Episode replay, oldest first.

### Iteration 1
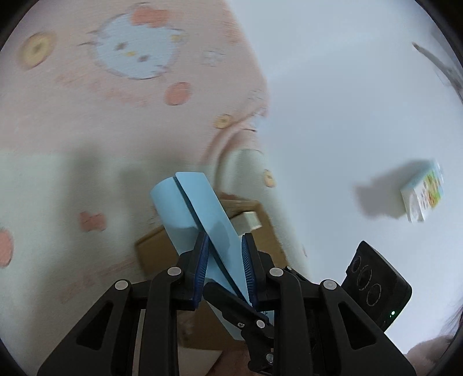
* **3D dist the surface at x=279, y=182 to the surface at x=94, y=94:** 624 millimetres

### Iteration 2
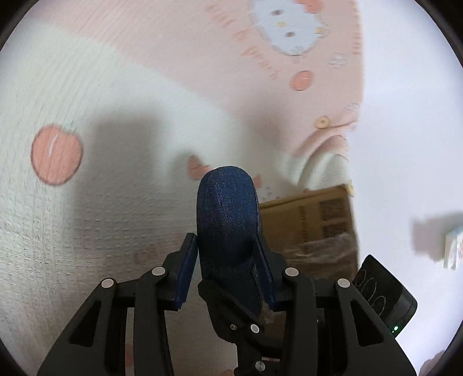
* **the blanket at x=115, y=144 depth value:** 162 millimetres
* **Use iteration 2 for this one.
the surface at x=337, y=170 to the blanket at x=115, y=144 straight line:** 590 millimetres
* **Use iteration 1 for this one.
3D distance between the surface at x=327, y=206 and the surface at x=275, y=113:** 421 millimetres
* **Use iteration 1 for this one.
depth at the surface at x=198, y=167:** 599 millimetres
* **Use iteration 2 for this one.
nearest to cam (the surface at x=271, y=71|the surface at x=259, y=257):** the surface at x=259, y=257
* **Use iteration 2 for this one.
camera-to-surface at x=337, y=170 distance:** 508 millimetres
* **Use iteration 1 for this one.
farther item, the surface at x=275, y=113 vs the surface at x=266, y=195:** the surface at x=275, y=113
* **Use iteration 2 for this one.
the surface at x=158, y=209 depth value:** 200 millimetres
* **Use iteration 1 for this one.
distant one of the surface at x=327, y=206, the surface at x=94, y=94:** the surface at x=327, y=206
